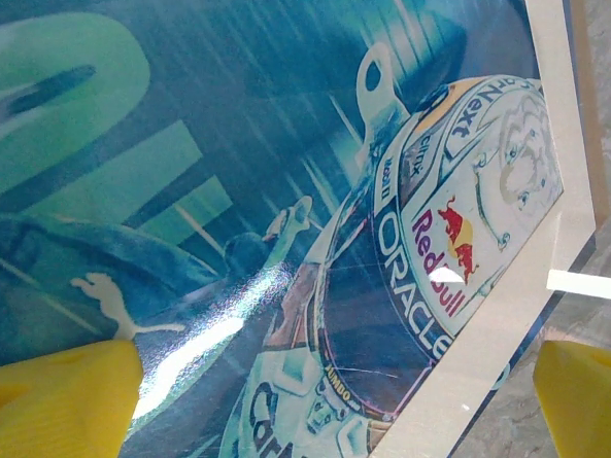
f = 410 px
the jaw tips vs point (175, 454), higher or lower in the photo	higher
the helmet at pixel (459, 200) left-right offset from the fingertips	right: 5cm
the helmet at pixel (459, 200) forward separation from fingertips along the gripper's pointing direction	8cm
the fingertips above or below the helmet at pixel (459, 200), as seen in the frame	below
